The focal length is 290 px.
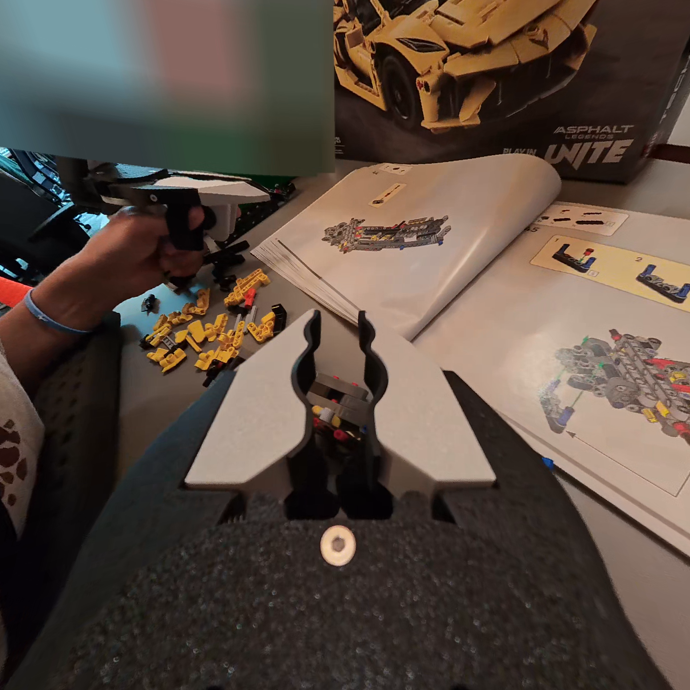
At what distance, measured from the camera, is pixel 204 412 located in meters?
0.080

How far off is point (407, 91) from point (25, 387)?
0.529 m

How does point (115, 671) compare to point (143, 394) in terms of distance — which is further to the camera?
point (143, 394)

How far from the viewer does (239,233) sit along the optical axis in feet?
1.347

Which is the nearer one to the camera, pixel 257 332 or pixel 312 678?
pixel 312 678

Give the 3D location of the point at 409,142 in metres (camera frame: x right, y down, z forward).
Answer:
(0.075, -0.237, 0.343)

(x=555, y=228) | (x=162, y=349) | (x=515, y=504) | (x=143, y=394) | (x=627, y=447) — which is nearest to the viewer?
(x=515, y=504)

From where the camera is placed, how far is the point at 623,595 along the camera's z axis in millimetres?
116

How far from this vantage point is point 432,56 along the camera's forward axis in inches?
10.34

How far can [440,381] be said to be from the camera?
0.297 feet

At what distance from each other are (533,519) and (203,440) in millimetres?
74

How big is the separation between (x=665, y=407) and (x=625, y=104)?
0.682ft

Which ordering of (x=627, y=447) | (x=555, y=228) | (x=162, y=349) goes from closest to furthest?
(x=627, y=447), (x=555, y=228), (x=162, y=349)

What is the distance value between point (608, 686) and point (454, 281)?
202 mm

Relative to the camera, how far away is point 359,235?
1.024ft

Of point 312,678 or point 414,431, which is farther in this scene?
point 414,431

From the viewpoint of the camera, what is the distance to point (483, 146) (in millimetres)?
287

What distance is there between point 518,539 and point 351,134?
470mm

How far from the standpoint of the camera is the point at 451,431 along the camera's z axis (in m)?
0.075

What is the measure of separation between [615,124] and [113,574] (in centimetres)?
34.7

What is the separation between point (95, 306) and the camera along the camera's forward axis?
325 mm

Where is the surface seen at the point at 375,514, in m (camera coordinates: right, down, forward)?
(0.016, 0.089, 0.154)

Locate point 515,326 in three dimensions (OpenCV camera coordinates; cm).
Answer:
(11.1, -1.2, 19.1)
